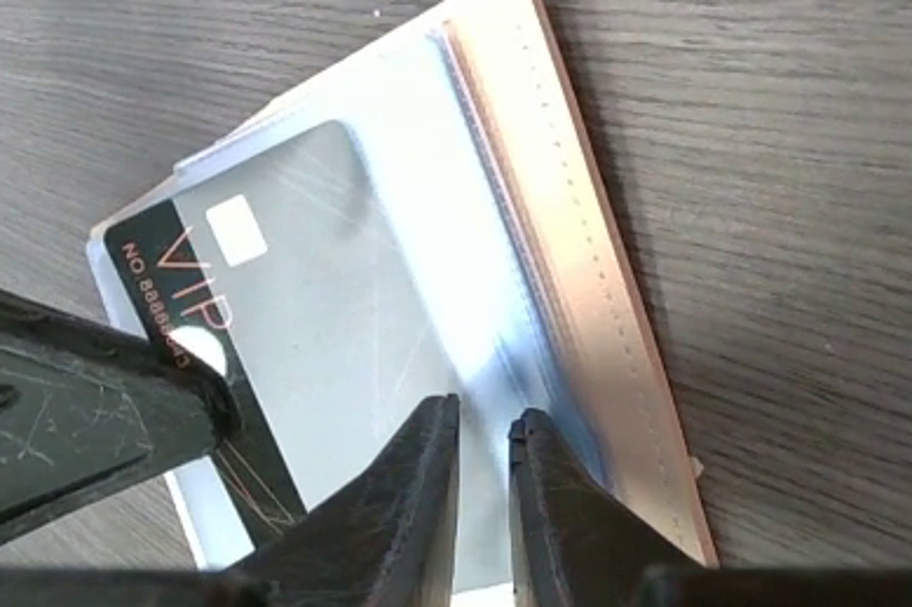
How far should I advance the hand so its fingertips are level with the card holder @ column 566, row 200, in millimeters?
18
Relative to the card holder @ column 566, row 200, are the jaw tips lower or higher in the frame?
lower
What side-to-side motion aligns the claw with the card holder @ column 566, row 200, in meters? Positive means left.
-0.013
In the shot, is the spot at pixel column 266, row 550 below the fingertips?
yes
